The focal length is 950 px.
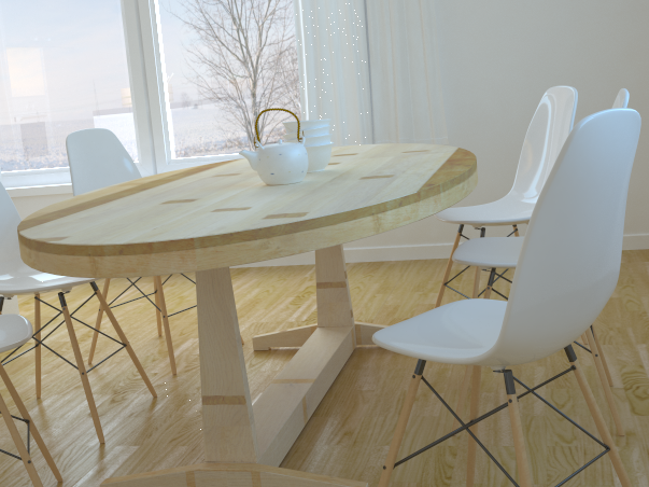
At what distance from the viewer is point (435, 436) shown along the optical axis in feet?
8.76

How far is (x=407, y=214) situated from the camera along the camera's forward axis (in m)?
2.16

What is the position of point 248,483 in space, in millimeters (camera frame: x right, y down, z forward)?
(-184, 573, 2316)

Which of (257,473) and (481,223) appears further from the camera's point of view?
(481,223)

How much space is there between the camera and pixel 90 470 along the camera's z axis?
264 cm

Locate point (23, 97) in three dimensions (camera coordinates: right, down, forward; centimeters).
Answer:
(-181, -87, 562)

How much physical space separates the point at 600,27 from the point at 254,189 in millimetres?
2845

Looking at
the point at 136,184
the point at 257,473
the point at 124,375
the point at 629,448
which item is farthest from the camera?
the point at 124,375

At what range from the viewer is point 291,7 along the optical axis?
17.0 ft

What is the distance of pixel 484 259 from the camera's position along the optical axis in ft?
8.90

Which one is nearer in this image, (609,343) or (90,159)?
(609,343)

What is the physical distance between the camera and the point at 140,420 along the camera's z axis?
3.01 m

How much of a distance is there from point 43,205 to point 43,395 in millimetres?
2487

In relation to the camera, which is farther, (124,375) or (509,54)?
(509,54)

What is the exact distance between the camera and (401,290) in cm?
448

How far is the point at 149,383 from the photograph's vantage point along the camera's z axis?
3.20 meters

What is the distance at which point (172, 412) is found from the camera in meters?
3.06

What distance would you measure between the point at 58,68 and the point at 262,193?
3.51m

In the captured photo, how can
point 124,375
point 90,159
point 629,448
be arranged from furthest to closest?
point 90,159 > point 124,375 > point 629,448

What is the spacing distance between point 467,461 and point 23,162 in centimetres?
416

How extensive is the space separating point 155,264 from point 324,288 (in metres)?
1.75

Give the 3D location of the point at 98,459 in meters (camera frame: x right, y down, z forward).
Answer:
(-0.64, 0.61, 2.71)

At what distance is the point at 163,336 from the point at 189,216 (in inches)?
77.7
